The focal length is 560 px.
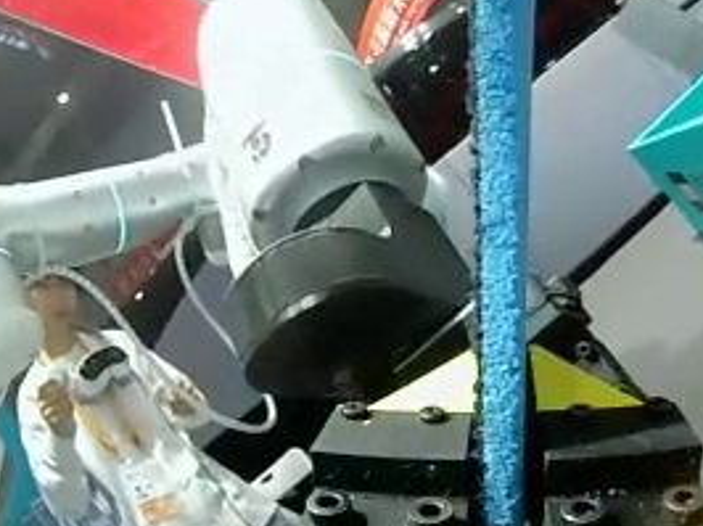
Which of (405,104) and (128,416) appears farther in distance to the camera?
(405,104)

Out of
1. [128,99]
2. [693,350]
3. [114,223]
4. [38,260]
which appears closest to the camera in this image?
[693,350]

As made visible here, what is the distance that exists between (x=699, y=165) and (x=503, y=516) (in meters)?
0.435

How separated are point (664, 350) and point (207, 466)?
1.188m

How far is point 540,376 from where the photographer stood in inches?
3.87

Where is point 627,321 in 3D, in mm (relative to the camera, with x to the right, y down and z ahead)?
(299, 74, 568)

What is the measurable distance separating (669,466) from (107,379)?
1.433 m

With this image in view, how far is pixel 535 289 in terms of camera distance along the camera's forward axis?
0.641ft

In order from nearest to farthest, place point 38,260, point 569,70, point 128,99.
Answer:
point 38,260 < point 569,70 < point 128,99

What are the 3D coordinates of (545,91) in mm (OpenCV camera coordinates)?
(877, -783, 2366)

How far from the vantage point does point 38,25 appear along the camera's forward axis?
16.567 feet

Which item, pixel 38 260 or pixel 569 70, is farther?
pixel 569 70

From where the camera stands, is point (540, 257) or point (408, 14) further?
point (408, 14)

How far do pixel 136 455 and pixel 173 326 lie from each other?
1736mm

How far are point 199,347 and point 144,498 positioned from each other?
1688 millimetres

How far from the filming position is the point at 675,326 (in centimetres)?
45.1

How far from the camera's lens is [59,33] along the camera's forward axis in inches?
202.83

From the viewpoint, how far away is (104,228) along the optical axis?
0.593 m

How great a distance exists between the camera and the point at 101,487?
1.223m

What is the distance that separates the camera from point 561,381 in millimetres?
96

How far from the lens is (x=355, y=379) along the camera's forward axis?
8.38 inches

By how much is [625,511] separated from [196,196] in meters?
0.676

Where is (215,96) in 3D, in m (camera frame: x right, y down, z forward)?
(-0.081, -0.090, 0.308)
